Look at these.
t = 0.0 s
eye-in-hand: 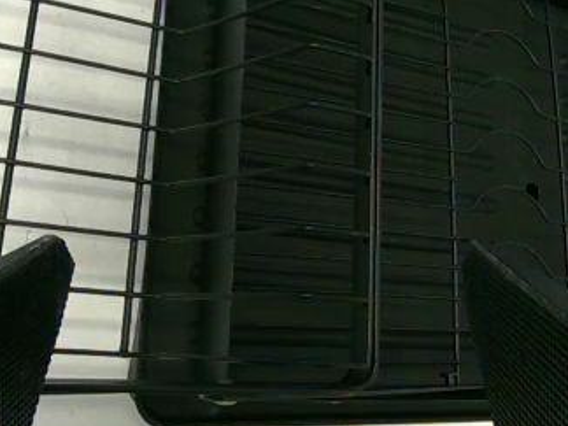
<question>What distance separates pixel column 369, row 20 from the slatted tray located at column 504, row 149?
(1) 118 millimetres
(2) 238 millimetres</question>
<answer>2</answer>
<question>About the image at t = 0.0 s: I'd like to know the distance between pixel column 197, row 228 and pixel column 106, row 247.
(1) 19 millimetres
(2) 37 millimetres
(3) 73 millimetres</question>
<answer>3</answer>
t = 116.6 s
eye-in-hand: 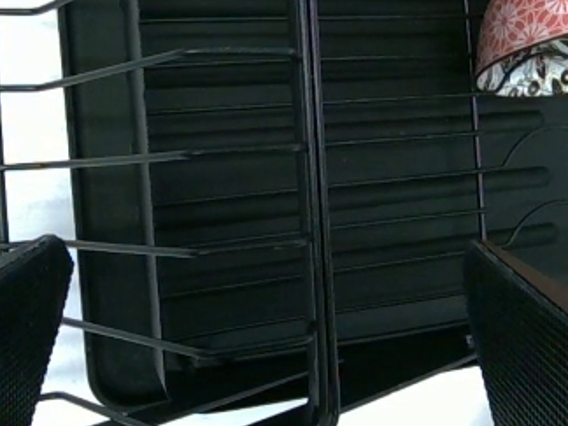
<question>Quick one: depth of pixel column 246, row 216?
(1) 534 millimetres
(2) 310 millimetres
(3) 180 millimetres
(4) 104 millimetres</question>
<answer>2</answer>
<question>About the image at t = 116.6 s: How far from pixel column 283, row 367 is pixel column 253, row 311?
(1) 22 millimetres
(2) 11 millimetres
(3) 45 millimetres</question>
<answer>3</answer>
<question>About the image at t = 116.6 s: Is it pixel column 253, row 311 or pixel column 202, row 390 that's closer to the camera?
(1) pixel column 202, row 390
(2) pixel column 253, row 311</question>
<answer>1</answer>
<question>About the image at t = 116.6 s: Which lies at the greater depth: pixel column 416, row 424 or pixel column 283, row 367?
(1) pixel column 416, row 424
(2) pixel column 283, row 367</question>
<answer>1</answer>
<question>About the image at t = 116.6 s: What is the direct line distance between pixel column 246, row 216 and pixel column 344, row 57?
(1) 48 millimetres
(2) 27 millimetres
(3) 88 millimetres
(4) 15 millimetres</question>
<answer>3</answer>
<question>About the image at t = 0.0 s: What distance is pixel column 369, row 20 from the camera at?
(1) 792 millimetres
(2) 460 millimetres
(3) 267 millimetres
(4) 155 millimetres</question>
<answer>3</answer>
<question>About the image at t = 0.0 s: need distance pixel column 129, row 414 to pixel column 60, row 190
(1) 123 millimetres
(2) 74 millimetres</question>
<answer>1</answer>
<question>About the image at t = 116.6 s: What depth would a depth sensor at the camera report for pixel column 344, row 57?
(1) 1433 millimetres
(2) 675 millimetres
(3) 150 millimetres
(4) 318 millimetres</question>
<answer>4</answer>
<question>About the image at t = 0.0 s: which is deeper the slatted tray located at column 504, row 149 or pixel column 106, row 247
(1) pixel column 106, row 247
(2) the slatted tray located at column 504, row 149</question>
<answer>2</answer>
